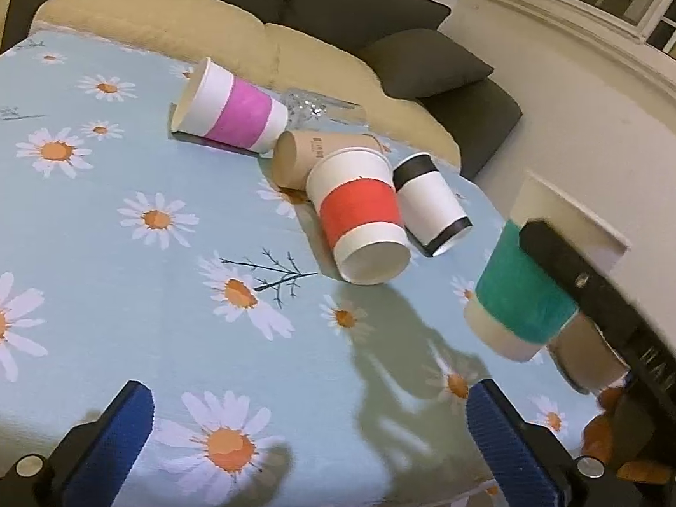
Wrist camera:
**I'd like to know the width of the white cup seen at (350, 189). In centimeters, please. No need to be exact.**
My estimate is 6 cm.

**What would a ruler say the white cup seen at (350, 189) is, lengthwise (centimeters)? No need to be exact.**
It comes to about 11 cm.

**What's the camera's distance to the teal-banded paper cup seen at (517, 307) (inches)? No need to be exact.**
It's 7 in away.

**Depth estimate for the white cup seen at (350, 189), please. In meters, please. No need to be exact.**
Close to 0.29 m.

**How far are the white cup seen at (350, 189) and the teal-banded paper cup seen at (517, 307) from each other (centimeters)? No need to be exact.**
Best guess: 15 cm.

